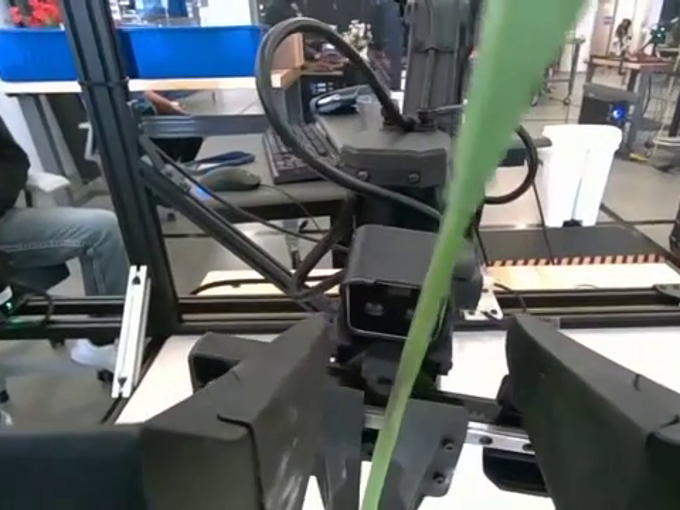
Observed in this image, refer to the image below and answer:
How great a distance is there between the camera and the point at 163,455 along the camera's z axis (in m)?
0.040

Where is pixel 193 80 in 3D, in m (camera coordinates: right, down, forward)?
(-0.620, -0.746, 2.004)

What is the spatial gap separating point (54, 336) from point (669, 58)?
4.803m

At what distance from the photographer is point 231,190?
0.943 m

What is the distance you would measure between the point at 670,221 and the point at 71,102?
3.608m

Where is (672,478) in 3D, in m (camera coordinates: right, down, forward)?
(0.040, 0.027, 0.051)

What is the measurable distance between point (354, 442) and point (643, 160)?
4.731 metres

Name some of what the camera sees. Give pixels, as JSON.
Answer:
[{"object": "stem", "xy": [463, 225]}]

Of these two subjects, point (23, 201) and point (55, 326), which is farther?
point (23, 201)

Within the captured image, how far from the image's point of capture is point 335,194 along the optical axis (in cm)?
91.4

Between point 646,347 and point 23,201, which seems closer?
point 646,347

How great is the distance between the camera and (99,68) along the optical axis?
474 mm

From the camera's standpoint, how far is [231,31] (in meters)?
1.918

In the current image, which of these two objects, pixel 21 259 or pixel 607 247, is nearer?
pixel 21 259

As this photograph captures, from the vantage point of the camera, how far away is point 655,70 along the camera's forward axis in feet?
12.549

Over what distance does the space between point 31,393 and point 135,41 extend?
1.407m

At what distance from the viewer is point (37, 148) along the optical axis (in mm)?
2211

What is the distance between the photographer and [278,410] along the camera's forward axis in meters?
0.069
